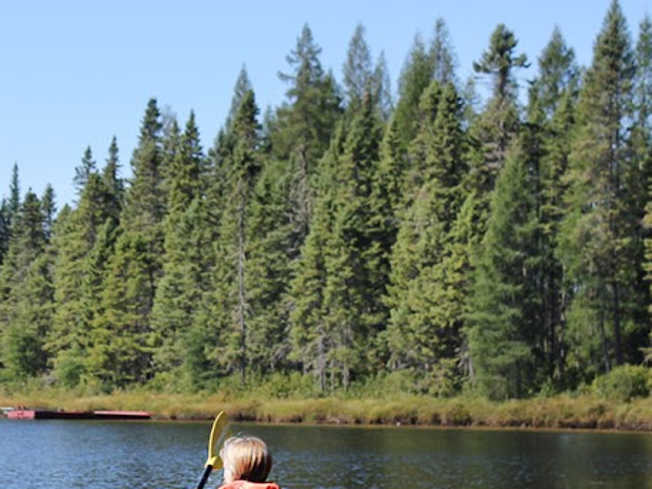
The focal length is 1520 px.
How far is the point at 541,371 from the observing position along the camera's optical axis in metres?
77.5

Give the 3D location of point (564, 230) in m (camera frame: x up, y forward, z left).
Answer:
(0.72, 79.60, -12.40)

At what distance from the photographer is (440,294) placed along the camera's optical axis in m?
77.4

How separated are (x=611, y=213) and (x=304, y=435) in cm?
2532

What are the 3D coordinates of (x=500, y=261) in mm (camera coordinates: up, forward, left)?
(-847, 74035, -8447)

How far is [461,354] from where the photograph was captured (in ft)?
255

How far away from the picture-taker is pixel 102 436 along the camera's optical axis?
6182 centimetres

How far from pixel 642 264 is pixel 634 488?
45692 millimetres

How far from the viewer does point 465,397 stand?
246 feet

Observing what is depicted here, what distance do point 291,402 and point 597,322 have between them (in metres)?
16.0

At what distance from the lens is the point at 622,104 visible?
3185 inches

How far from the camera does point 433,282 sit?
7804 centimetres

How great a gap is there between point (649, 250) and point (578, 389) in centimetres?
810

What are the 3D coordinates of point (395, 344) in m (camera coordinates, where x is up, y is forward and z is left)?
(-5.18, 78.61, -3.62)

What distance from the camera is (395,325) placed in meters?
78.9

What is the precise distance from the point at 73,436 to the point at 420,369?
2247 cm

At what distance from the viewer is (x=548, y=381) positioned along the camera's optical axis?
76598 millimetres

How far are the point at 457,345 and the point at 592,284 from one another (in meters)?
7.57
